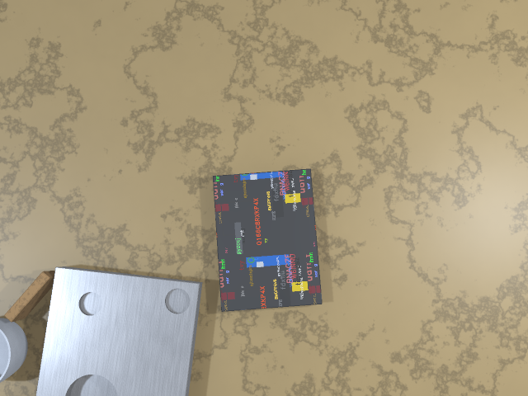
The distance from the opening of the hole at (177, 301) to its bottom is 0.4 centimeters.
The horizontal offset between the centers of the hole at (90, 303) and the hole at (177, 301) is 7.7 centimeters.
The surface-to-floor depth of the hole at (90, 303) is 0.5 centimeters.
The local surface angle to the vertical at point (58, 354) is 90°.
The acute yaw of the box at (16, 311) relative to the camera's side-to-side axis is 50°.
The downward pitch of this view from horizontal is 84°.
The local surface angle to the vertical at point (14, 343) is 2°.
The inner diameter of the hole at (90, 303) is 2.1 centimeters.
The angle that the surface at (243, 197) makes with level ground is 0°.
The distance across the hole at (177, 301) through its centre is 2.2 centimeters.
